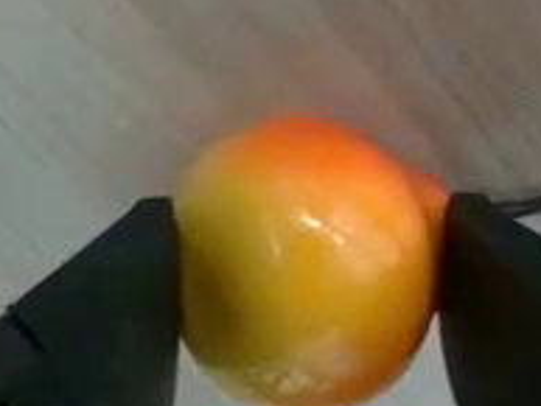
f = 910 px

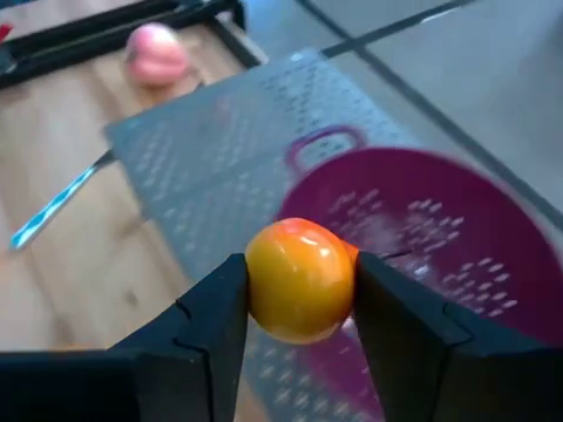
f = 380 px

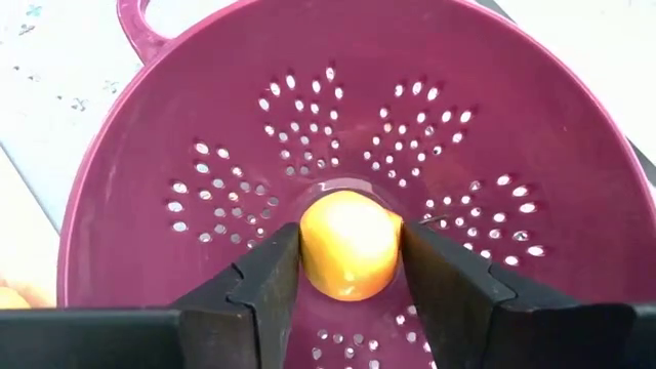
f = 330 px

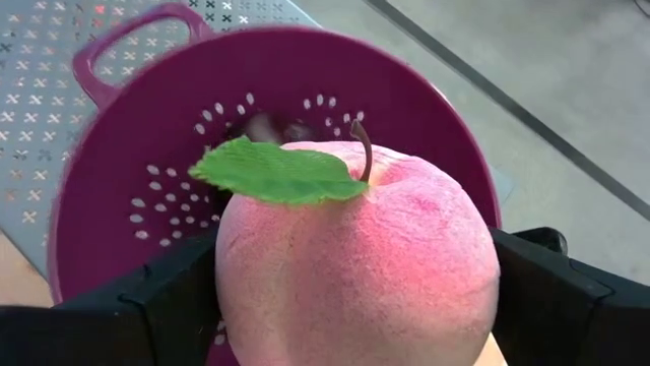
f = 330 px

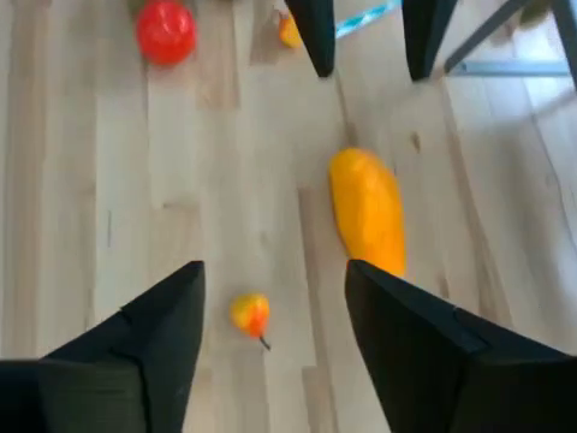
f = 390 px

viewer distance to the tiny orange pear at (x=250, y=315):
11.9 in
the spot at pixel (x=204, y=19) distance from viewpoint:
15.1 in
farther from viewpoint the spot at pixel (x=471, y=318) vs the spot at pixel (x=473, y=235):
the spot at pixel (x=473, y=235)
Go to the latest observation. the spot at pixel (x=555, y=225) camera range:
16.3 in
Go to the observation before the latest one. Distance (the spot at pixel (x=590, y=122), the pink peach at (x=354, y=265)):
76.5 in
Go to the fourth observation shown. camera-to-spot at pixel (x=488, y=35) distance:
64.1 in
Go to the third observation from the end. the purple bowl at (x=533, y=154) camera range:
4.6 in
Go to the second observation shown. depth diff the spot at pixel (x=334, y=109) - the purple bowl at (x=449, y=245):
3.7 in
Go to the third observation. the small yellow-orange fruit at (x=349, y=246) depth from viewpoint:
3.7 in
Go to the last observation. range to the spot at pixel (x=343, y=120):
15.4 in
